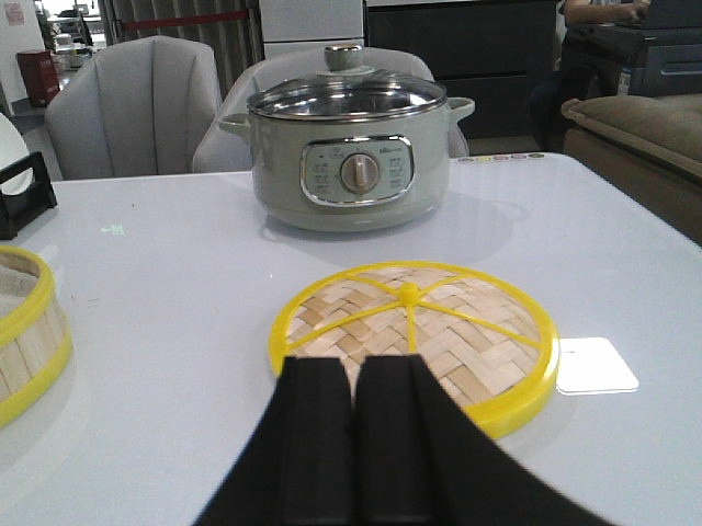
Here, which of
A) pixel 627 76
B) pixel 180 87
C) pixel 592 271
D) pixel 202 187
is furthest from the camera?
pixel 627 76

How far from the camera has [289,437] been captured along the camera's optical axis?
0.290 feet

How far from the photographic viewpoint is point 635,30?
5.618 ft

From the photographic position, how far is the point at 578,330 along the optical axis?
0.439 m

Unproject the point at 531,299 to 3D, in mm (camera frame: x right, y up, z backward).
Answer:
(152, -41, -449)

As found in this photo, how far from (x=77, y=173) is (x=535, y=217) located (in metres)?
1.229

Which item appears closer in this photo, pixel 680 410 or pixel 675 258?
pixel 680 410

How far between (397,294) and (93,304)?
0.294 metres

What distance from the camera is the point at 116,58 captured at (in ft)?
4.704

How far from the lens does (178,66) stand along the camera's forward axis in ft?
4.591

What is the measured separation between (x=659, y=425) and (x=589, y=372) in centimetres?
5.8

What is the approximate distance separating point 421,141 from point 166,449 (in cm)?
39.2

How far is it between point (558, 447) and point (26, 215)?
676mm

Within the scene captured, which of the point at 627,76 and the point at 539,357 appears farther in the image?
the point at 627,76

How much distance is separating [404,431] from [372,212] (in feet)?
1.625

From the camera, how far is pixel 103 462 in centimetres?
33.7

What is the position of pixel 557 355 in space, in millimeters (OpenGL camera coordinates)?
(147, -74, -381)

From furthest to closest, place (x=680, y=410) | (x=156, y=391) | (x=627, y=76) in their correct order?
(x=627, y=76)
(x=156, y=391)
(x=680, y=410)

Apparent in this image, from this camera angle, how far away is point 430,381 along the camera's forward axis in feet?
0.342

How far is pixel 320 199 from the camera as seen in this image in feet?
1.878

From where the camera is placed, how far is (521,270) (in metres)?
0.534

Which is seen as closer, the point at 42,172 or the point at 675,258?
the point at 675,258

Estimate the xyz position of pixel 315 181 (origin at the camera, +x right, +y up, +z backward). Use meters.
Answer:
(-0.034, 0.072, -0.566)
